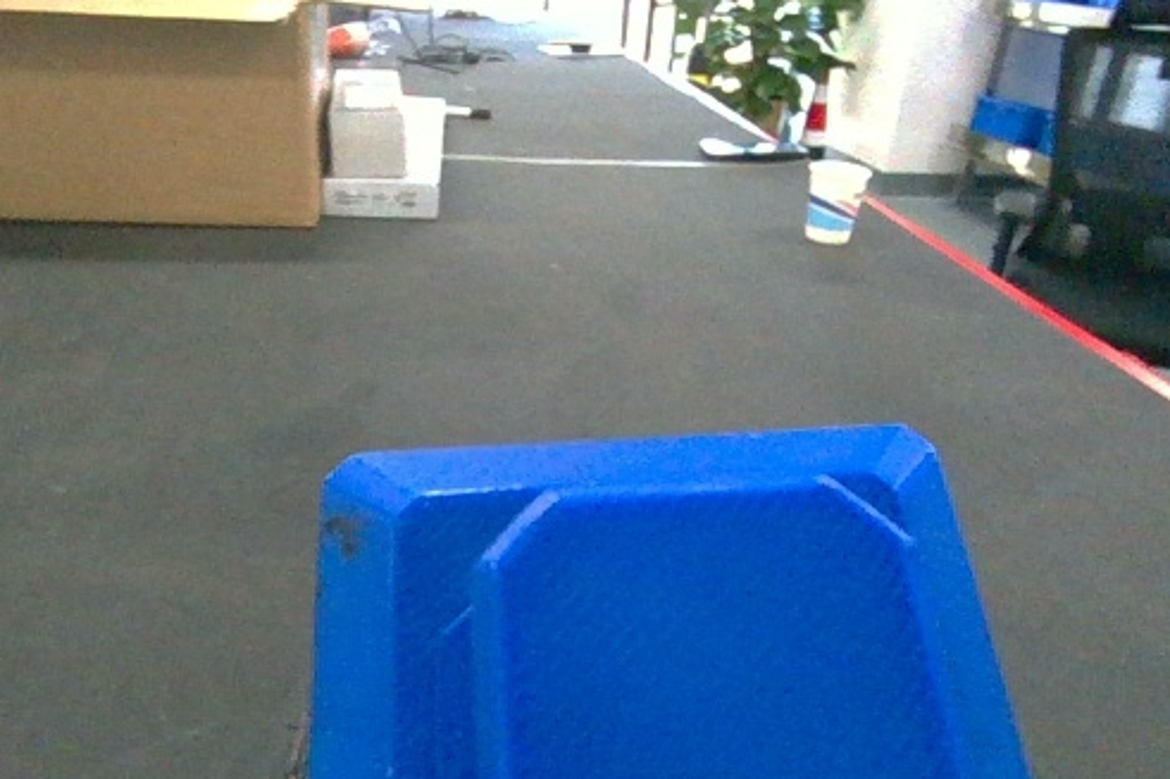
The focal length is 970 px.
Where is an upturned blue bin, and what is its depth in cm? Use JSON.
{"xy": [680, 715], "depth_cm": 6.5}
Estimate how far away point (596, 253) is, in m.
1.11
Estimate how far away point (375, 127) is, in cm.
113.1
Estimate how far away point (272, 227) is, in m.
1.12
